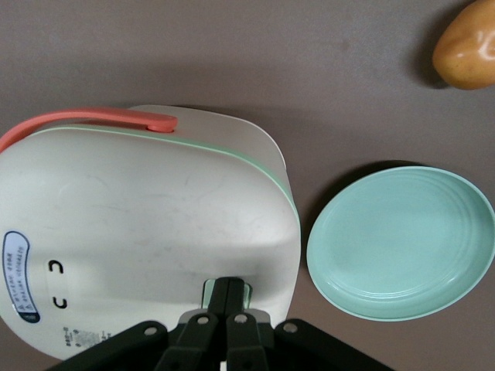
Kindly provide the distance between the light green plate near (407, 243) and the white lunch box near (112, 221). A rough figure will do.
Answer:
They're about 32 cm apart.
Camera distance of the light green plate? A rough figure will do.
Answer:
34 cm from the camera.
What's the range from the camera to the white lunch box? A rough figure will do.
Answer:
Its depth is about 15 cm.
